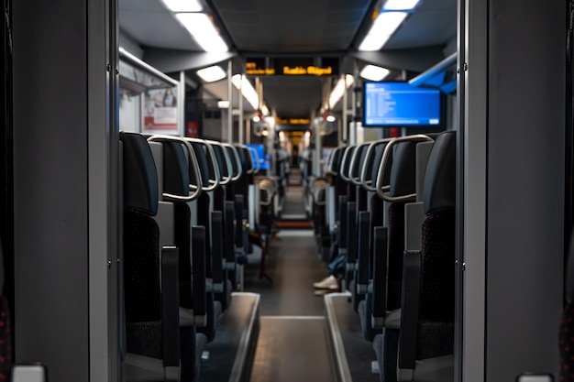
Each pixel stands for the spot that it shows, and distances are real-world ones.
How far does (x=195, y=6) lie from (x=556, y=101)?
17.8ft

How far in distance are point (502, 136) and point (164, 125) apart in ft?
23.3

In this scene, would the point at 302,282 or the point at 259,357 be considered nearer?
the point at 259,357

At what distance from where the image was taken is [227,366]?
4.34 m

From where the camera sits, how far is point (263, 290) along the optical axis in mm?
8008

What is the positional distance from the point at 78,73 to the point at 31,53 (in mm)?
153

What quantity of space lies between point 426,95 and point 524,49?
17.9ft

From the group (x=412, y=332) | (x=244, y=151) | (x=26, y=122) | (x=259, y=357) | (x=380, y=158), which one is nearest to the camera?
(x=26, y=122)

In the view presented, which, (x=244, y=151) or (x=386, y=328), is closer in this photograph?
(x=386, y=328)

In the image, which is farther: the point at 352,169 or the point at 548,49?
the point at 352,169

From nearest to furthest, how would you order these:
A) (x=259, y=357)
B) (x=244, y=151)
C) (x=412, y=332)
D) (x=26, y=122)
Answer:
(x=26, y=122), (x=412, y=332), (x=259, y=357), (x=244, y=151)

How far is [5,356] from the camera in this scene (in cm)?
203

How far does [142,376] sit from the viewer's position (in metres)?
2.92

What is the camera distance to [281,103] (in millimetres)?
22438

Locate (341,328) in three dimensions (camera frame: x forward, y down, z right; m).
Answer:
(5.39, 1.02, 0.40)

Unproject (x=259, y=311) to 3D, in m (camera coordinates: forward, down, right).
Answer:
(6.11, 1.01, -0.24)

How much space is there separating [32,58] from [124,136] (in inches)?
23.7

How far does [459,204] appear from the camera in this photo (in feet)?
7.78

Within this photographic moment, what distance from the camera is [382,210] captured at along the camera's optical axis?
4418mm

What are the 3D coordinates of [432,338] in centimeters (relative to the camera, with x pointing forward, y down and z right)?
(306, 62, 61)

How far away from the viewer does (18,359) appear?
89.3 inches

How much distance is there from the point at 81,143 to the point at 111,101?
173 mm

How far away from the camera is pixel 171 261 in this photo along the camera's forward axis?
2.90 m
